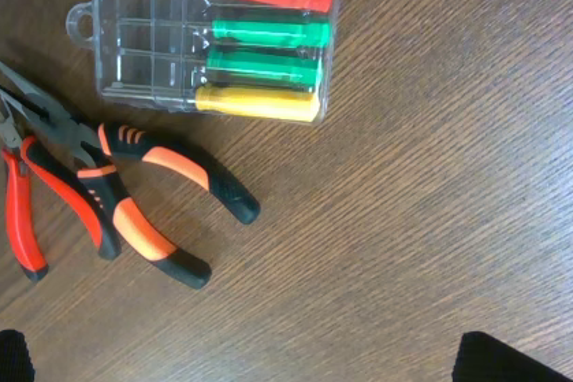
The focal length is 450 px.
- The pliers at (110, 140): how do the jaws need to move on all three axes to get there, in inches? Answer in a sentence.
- The fingertips need to go 2.7 inches to the left, 0.0 inches up and 5.7 inches forward.
